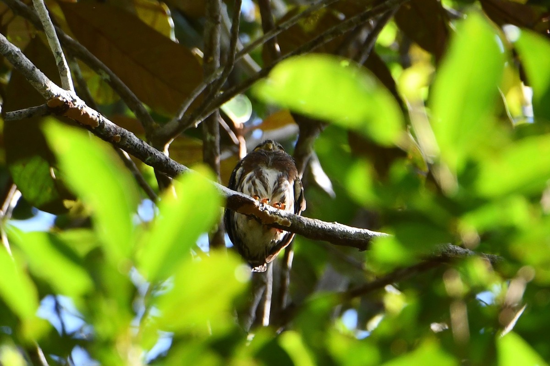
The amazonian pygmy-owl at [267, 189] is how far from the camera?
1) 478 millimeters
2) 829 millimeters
2
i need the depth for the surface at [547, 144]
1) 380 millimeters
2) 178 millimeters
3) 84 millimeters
1
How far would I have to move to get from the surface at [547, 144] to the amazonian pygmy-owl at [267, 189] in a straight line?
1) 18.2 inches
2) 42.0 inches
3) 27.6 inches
1
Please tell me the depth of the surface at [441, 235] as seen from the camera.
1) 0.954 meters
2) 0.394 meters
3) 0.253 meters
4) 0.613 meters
2
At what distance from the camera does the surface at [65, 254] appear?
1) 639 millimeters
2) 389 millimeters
2
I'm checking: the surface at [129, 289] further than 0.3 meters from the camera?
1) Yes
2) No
1
